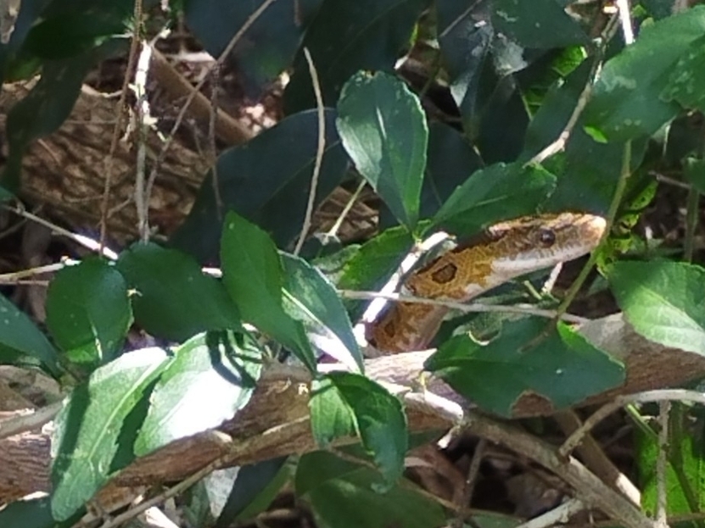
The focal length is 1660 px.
- What would a ruler say the green leaf near (x=527, y=366) is, lengthwise? (in centimeters) Leave out the unit.
= 5.1
- Along the viewing direction, how far away is the thin twig near (x=461, y=305)? (in centimeters) Leave out the unit.
= 45.4
- Find the distance between the green leaf near (x=527, y=366) and the camera. (in centimeters) Leave out the unit.
= 42.8
- Any idea how wide the green leaf near (x=527, y=366) is? (in centimeters) Leave out the unit.
= 2.6
- Can you estimate how wide the thin twig near (x=461, y=305) actually is? (in centimeters) Leave out the unit.
= 0.2
- How far is the thin twig near (x=461, y=305) away from the green leaf near (x=527, y=366)? (in centimeters) Leave out the unit.
= 3.4
